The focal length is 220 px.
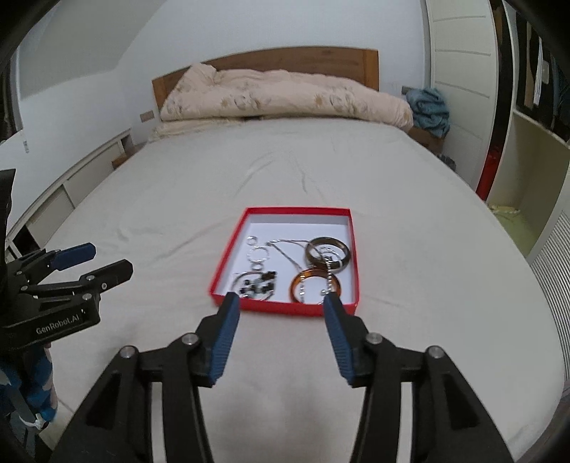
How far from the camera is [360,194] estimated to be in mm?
502

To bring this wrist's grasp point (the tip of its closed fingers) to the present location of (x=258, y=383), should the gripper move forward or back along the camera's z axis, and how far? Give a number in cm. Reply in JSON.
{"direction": "forward", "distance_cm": 9.5}

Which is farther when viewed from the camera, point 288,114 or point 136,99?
point 136,99

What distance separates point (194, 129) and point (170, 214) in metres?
0.994

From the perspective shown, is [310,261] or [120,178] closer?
[310,261]

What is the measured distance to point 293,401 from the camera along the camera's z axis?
8.06 inches

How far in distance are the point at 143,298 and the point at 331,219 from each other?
382mm

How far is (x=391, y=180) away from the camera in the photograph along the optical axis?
0.552 meters

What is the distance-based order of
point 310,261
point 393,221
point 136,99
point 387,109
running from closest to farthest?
point 310,261
point 393,221
point 387,109
point 136,99

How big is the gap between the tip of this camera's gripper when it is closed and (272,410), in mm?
176

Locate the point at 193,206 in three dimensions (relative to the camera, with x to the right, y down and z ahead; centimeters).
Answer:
(-22.4, -8.5, 52.8)

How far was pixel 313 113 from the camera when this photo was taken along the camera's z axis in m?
1.099

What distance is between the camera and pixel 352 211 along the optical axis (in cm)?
45.6

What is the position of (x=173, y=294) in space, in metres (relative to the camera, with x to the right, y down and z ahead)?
(-0.183, 0.093, 0.334)

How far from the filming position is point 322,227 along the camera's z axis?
0.415m

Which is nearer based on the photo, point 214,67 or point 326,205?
point 326,205

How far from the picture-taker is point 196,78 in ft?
3.872

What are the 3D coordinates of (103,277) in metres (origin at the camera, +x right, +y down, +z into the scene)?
(-0.139, 0.029, 0.127)

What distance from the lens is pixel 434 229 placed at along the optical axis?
1.280ft

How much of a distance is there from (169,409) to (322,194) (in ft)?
1.679

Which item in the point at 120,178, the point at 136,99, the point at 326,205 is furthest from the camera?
the point at 136,99

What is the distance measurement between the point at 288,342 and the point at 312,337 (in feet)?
0.110

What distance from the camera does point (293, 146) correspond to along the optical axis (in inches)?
30.69

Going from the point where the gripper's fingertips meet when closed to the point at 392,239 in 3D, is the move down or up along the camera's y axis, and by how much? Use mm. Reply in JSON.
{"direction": "up", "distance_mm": 37}

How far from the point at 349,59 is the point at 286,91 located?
0.668 m

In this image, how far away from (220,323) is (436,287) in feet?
1.144

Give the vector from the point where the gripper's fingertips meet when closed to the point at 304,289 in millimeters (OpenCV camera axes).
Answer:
(33, 37, 190)
